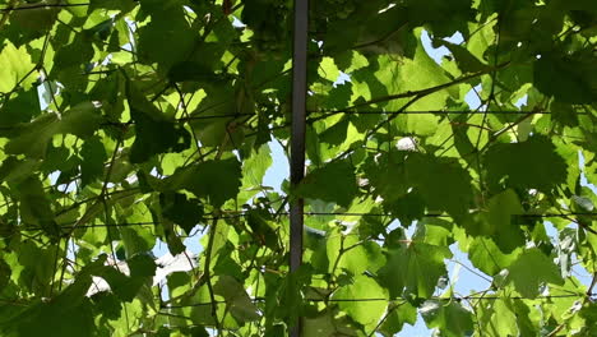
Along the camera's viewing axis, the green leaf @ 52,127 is 2.15 m out.
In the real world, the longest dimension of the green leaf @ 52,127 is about 0.16 m.
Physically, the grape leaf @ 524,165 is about 0.13 m in length.
